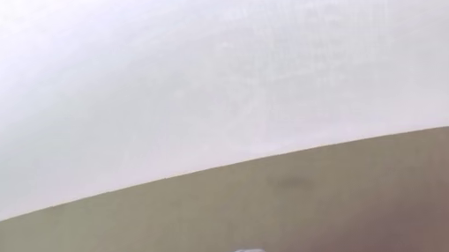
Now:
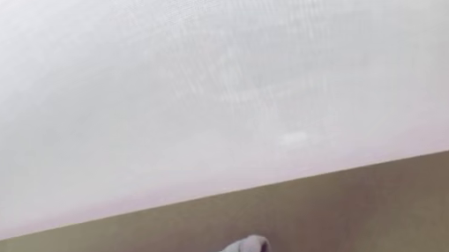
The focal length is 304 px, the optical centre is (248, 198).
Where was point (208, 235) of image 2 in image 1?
[257, 182]
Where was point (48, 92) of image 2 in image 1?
[144, 72]
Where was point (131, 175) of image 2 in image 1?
[194, 149]
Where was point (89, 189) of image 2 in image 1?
[156, 160]
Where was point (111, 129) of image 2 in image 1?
[187, 107]
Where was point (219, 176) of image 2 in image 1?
[264, 150]
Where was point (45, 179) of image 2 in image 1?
[119, 148]
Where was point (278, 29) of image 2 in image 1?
[309, 41]
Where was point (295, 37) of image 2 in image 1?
[320, 47]
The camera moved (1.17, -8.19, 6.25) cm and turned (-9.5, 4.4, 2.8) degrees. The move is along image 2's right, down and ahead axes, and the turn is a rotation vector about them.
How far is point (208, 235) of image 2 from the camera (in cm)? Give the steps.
In image 1: (257, 182)
Lens distortion: small
Without the rotation = (257, 182) rotated by (9.5, -4.4, -2.8) degrees = (231, 131)
Parallax in y = 131 - 235 = -104 px
Pixels from centre = 131 - 198 = -67 px
Depth = (focal length * move down - pixels from centre * move ahead) / parallax = (304 * (-8.19) - (-67) * 6.25) / (-104) = (-2489.76 - (-418.75)) / (-104) = -2071.01 / (-104) = 19.9 cm
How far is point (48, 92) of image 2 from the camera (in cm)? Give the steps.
In image 1: (144, 72)
Lens distortion: too large to triangulate
Depth: about 16.2 cm
